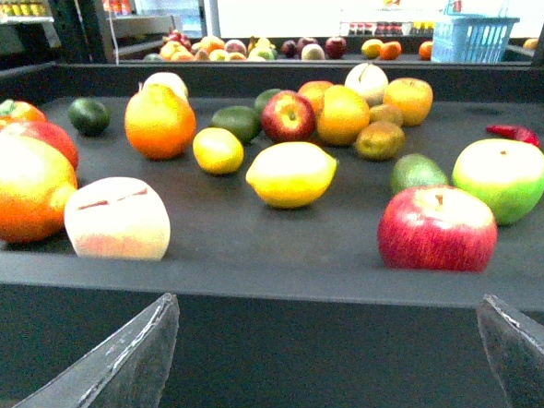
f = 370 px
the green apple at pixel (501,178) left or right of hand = Right.
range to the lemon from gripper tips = 0.27m.
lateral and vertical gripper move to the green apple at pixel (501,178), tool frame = 0.17m to the right, 0.06m down.
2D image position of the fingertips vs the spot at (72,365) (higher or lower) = Higher.
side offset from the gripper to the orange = 0.19m to the left.
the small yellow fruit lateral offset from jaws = 0.10m to the left.
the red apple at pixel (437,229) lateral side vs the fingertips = Right.
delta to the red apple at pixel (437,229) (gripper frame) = 0.08m to the right, 0.05m down, 0.13m forward.
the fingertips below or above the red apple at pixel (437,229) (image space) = Below.
